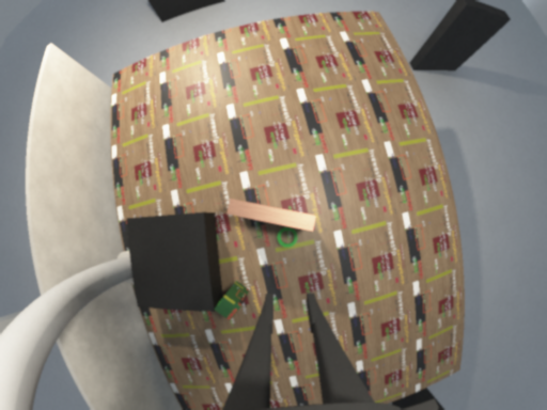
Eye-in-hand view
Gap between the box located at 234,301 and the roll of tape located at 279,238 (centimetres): 13.9 cm
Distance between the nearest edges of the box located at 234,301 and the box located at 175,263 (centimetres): 1.1 cm
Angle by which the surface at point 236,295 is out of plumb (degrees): 0°
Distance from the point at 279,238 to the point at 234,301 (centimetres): 17.8 cm
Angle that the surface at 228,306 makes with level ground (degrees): 1°
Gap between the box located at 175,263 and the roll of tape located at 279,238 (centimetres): 14.8 cm
